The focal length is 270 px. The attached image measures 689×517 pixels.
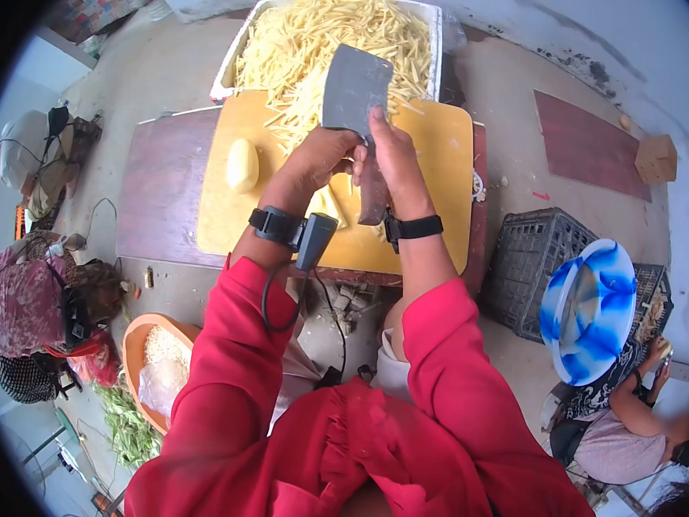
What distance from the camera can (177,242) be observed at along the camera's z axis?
1.807 feet

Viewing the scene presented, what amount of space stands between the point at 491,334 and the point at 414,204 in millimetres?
776

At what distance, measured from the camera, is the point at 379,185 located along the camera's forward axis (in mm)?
295

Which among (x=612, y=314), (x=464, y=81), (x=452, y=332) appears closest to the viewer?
(x=452, y=332)

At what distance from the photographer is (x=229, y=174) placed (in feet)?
1.592

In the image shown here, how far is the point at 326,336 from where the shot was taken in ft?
2.700

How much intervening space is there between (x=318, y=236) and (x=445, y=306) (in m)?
0.167

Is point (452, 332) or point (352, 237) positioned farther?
point (352, 237)

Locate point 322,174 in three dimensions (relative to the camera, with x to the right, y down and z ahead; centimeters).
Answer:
(-2.8, -10.0, 30.6)

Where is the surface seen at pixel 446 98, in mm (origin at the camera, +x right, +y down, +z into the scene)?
(343, -570, 761)

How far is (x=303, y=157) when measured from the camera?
0.946ft

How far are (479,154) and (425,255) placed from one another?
15.32 inches

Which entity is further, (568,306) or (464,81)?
(464,81)

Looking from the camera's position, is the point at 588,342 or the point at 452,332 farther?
the point at 588,342

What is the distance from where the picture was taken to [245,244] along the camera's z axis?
28.9 cm

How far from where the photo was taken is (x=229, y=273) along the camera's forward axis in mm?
276

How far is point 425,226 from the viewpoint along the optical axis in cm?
29.0

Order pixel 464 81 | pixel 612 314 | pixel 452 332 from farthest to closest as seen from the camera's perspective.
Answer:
pixel 464 81 > pixel 612 314 > pixel 452 332

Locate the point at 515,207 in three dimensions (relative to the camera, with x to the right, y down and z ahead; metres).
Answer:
(0.591, -0.183, 0.773)

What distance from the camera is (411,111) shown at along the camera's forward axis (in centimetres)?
50.8

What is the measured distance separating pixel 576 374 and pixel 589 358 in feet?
0.368

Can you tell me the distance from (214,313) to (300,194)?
169 millimetres

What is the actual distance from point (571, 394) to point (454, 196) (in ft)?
3.075
